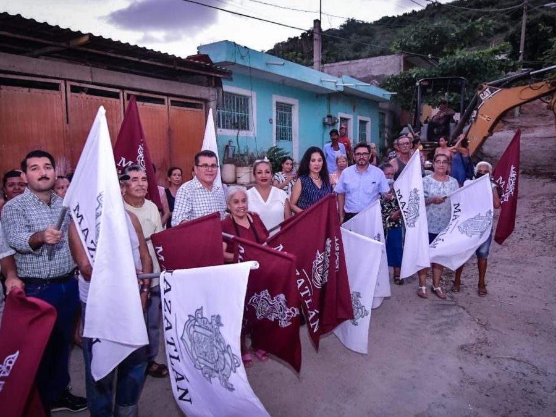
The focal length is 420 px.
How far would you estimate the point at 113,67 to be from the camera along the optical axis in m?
7.39

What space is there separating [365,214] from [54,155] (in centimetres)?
484

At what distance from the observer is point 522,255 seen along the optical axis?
7.23 m

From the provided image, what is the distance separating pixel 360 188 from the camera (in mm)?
5238

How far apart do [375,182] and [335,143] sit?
15.4 ft

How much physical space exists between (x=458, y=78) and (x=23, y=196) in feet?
44.7

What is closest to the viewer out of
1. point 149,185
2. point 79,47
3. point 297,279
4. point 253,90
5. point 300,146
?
point 297,279

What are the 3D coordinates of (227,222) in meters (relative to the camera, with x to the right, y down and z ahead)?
(-0.43, 0.12, 3.60)

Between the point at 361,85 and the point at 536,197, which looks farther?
the point at 361,85

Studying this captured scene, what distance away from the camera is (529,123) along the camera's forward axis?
2216 cm

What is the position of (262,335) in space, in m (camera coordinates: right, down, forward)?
(-0.12, 1.01, 3.33)

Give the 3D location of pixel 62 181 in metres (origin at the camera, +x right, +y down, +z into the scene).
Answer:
(-2.15, -0.26, 4.26)

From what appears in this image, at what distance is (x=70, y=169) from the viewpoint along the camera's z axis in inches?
267

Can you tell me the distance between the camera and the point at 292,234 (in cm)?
367

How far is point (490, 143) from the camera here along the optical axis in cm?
1812

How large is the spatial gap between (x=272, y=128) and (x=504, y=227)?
7.61 m

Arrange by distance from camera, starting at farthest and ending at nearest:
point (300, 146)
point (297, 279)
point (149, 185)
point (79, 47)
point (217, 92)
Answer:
point (300, 146) > point (217, 92) > point (79, 47) > point (149, 185) > point (297, 279)

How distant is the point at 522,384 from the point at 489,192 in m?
2.48

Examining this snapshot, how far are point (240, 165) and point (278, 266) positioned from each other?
729cm

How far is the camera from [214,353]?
2453mm

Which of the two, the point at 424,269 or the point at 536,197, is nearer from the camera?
the point at 424,269

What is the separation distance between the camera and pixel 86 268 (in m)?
2.52
